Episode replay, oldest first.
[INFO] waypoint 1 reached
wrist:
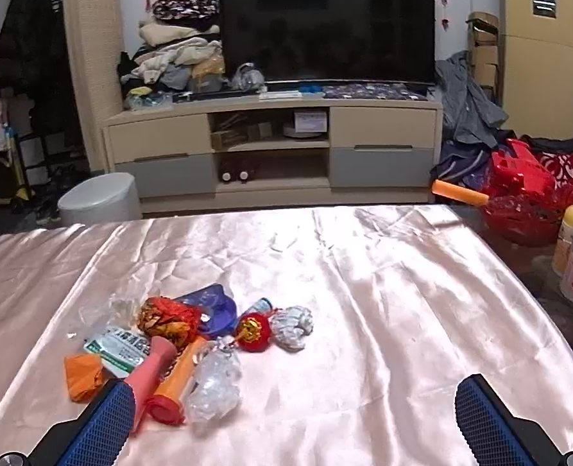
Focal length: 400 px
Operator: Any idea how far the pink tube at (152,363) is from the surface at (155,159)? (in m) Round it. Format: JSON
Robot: {"value_m": 1.5}
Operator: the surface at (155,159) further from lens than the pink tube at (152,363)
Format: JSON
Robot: {"value": true}
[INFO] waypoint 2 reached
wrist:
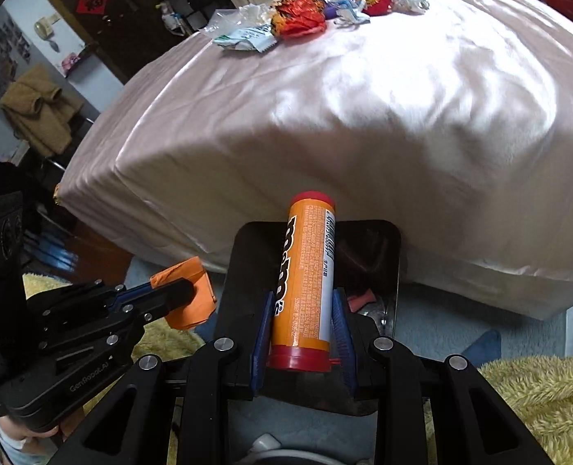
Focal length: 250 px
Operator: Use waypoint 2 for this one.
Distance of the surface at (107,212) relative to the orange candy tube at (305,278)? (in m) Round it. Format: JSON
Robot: {"value_m": 0.4}
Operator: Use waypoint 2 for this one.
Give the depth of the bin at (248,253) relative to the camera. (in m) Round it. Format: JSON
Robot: {"value_m": 0.3}
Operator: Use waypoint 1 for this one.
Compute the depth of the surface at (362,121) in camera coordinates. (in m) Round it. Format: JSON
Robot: {"value_m": 1.6}
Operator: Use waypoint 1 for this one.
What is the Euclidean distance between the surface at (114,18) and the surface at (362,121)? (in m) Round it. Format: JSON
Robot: {"value_m": 1.4}
